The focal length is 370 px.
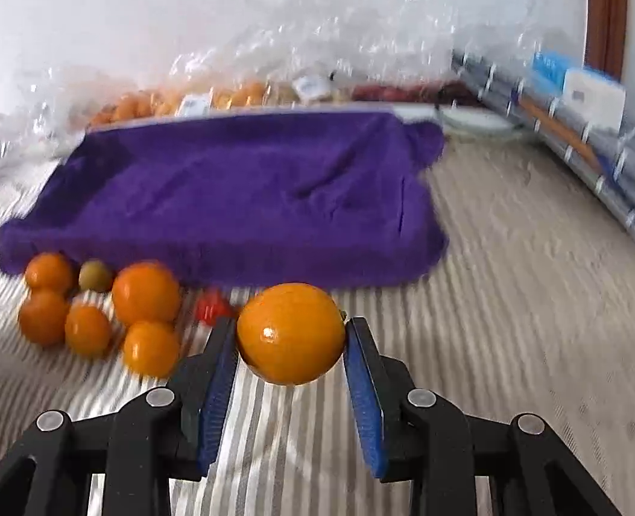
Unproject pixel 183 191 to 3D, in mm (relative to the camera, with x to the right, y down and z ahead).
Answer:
(-122, -60, 320)

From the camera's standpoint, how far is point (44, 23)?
415mm

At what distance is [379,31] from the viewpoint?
41.9 cm

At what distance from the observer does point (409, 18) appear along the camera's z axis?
400mm

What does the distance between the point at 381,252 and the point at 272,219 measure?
0.10 m

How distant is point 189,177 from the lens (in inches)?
13.31

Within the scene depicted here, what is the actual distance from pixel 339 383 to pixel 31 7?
738mm

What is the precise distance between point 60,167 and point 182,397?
347 millimetres

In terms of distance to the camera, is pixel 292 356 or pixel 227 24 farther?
pixel 227 24

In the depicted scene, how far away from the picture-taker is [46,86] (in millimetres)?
327

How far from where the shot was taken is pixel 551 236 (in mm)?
252

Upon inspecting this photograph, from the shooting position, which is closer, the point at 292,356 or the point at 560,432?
the point at 292,356

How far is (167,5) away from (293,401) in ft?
1.82

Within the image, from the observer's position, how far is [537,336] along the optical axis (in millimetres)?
190

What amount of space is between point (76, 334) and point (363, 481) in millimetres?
176

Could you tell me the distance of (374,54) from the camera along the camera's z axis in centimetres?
41.2

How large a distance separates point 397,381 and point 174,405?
0.05m

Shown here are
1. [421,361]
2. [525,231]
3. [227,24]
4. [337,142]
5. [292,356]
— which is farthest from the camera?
[227,24]

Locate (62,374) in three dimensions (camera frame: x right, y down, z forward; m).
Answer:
(-0.159, 0.077, 0.186)

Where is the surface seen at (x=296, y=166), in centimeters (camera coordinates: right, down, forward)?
(-1.8, -8.3, 33.2)

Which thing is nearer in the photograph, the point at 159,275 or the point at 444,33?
the point at 159,275

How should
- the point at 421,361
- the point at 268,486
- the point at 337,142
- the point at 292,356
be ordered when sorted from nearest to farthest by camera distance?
the point at 292,356, the point at 268,486, the point at 421,361, the point at 337,142

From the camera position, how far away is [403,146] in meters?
0.29
